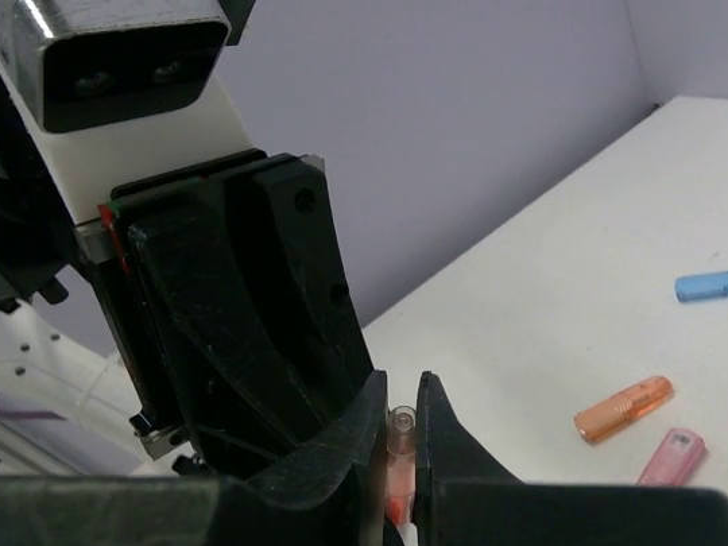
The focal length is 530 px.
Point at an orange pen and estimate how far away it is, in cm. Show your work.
Pixel: (600, 421)
Edges: (579, 432), (671, 384)
Size in pixels = sqrt((671 - 579)^2 + (432 - 384)^2) = 104 px
True size ≈ 8.5 cm
Distance = focal length * true size / size in pixels = 530 * 8.5 / 104 = 43.3 cm
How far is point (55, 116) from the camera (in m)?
0.117
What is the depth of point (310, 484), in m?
0.075
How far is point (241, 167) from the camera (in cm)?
15.0
